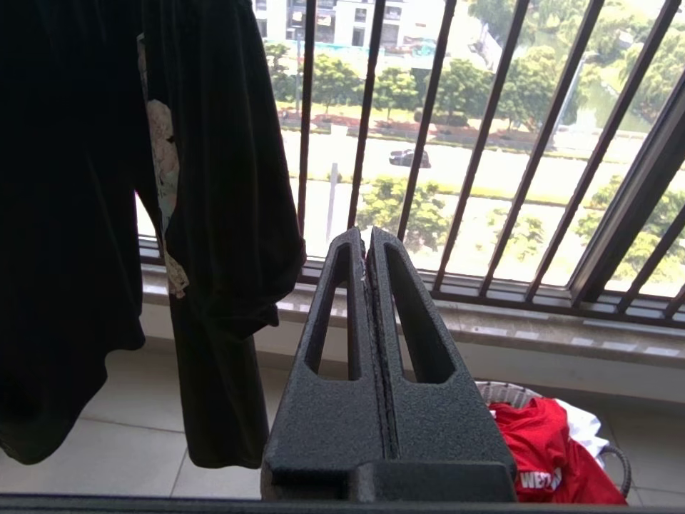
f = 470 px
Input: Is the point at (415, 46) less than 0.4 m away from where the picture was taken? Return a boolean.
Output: False
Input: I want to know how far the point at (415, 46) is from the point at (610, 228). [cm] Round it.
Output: 65 cm.
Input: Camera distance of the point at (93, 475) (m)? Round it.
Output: 1.09 m.
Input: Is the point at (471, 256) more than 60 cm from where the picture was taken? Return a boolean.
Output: True
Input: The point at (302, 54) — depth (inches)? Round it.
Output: 35 in.
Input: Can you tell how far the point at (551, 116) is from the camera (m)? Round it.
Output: 0.96 m.
